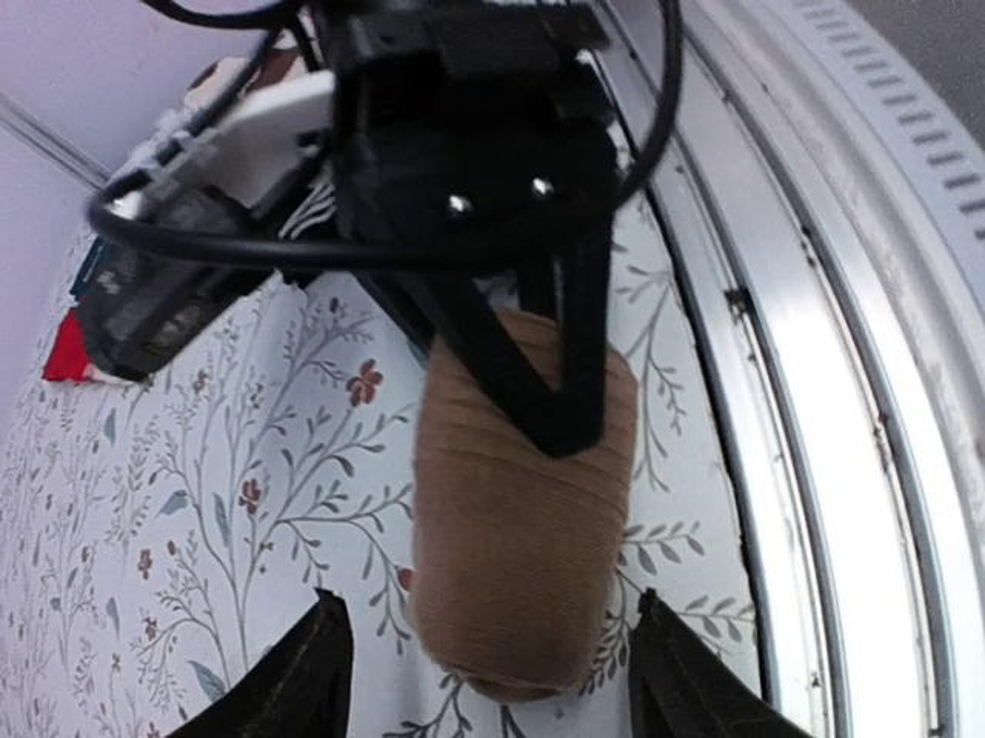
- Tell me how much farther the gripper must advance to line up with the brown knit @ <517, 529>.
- Approximately 0.020 metres.
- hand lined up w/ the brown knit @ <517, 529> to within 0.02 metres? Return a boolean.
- true
